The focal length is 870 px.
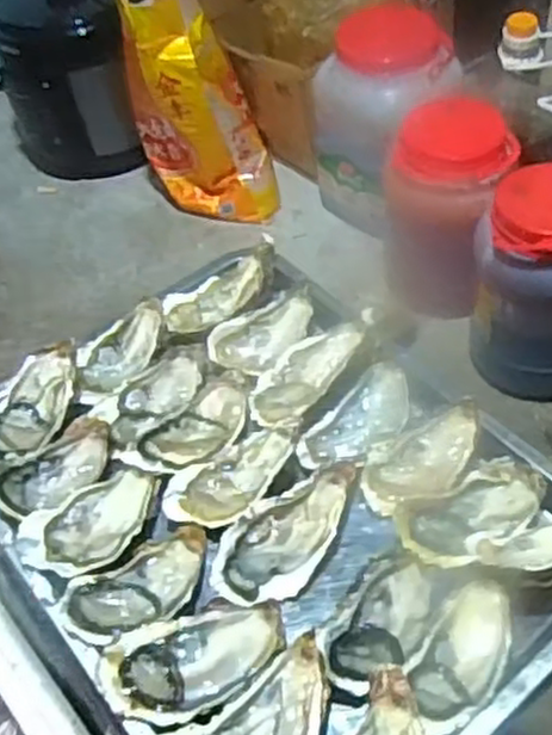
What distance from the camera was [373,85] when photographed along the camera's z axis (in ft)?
4.020

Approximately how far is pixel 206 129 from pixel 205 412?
812mm

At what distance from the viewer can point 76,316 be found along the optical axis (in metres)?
1.376

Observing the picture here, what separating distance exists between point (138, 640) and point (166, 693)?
0.033 metres

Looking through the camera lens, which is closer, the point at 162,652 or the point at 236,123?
the point at 162,652

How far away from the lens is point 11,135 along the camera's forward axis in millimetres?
1649

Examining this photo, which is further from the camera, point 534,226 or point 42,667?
point 534,226

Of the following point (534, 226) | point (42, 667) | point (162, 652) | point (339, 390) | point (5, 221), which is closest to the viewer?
point (162, 652)

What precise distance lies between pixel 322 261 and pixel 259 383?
0.810m

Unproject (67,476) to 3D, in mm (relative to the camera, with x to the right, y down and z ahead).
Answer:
(-135, 70, 581)

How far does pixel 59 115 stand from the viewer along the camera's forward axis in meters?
1.438

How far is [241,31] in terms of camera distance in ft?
5.029

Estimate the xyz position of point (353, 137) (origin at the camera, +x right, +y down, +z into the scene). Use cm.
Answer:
(11.6, -34.4, 128.8)

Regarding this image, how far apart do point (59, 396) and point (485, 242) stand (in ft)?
1.951

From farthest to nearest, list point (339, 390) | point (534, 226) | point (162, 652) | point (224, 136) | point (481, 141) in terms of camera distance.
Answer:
point (224, 136)
point (481, 141)
point (534, 226)
point (339, 390)
point (162, 652)

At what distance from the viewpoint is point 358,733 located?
0.449 metres

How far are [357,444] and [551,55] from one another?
2.714 ft

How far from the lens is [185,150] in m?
1.366

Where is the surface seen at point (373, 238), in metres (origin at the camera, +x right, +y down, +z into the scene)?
(0.162, -0.215, 1.435)

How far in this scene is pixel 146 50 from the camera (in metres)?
1.187

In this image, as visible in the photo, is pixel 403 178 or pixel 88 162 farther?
pixel 88 162

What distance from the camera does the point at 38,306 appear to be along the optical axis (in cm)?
136.6

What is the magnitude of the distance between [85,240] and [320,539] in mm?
1034
